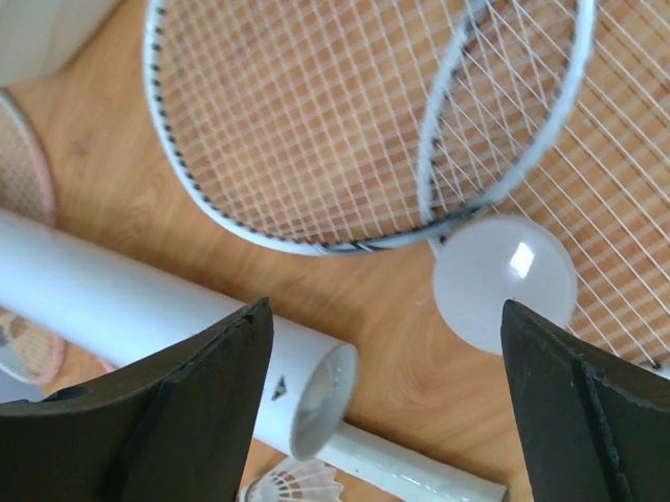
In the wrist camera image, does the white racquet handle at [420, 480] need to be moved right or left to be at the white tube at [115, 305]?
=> Left.
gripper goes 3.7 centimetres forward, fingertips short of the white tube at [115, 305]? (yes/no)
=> Yes.
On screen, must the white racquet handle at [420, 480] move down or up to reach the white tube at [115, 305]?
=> Up.
